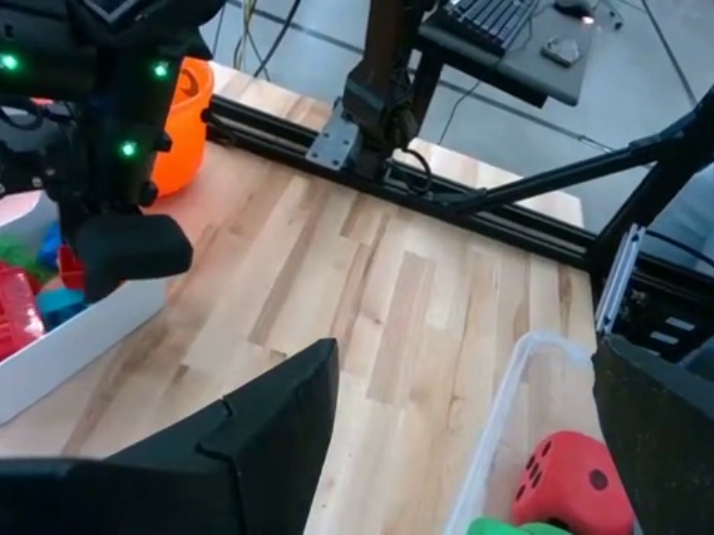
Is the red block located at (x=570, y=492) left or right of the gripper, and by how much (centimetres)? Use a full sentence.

Compared with the fingertips, the red block located at (x=570, y=492) sits off to the side by 10.7 centimetres to the right.

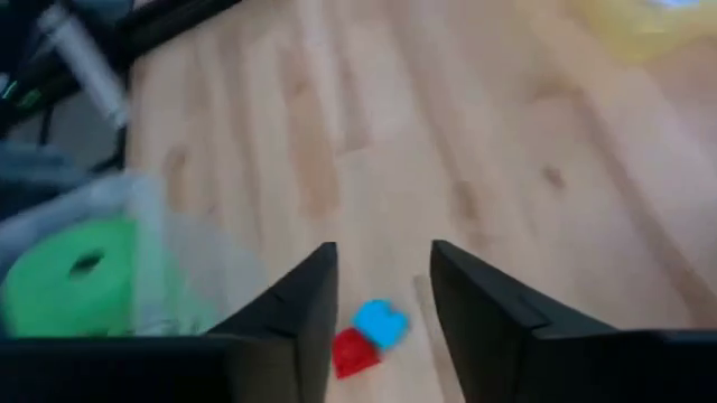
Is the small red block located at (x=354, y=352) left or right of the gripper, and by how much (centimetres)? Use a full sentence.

Compared with the fingertips, the small red block located at (x=354, y=352) sits off to the side by 1.2 centimetres to the left.

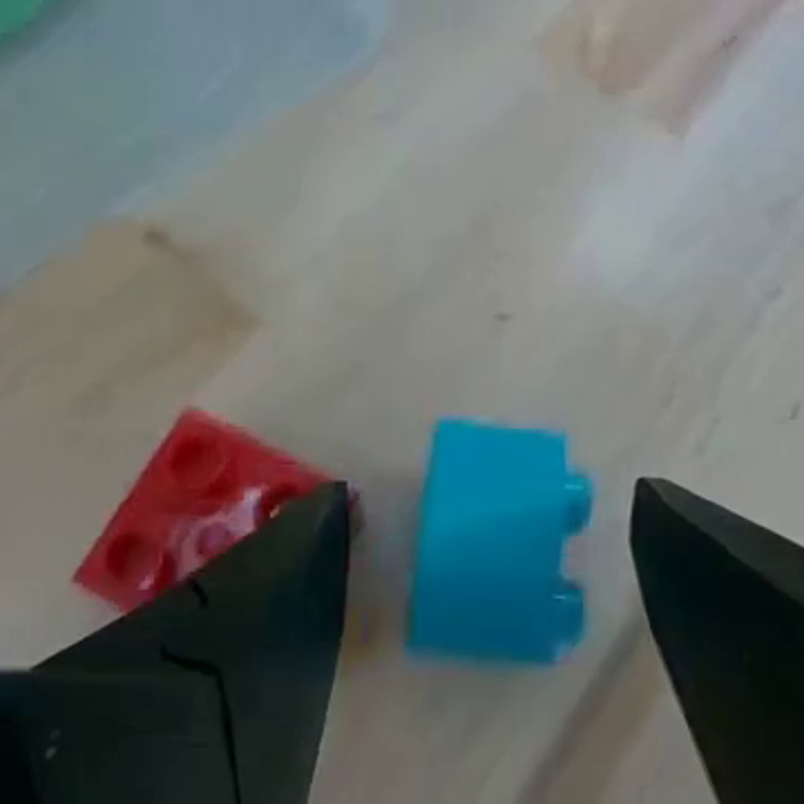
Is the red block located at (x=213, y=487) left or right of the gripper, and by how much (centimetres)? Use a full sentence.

Compared with the fingertips, the red block located at (x=213, y=487) sits off to the side by 4.4 centimetres to the left.

